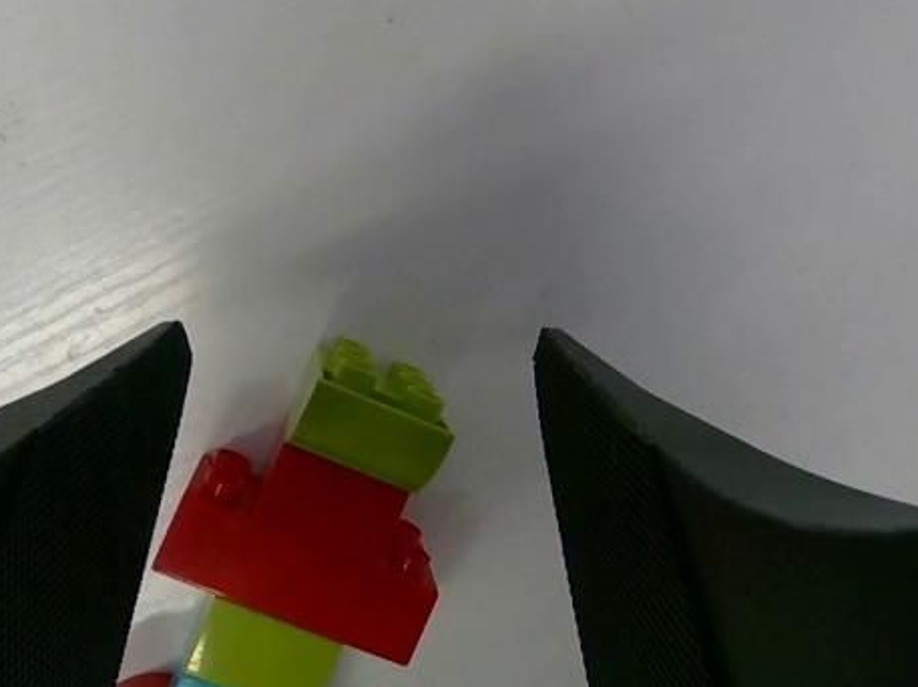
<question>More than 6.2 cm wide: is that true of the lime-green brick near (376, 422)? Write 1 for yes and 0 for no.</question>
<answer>0</answer>
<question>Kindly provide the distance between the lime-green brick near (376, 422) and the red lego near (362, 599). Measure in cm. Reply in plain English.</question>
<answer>4.4 cm</answer>
